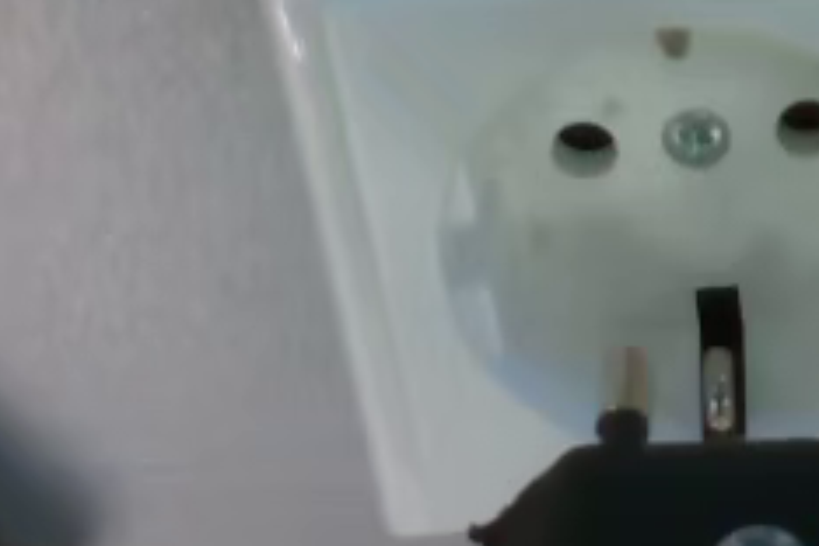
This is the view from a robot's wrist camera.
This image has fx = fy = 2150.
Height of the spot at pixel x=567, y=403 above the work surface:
4.8cm
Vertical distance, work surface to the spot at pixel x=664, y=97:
3.2cm
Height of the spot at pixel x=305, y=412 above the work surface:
0.0cm
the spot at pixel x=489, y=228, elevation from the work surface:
4.2cm
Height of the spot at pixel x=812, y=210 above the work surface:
3.4cm
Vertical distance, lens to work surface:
18.6cm
